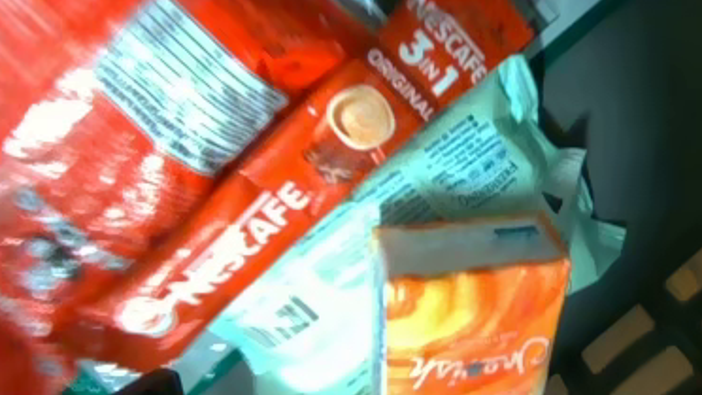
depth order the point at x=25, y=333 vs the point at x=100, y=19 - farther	The point at x=25, y=333
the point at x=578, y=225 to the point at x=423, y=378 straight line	7.1 cm
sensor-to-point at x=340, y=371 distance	20.6 cm
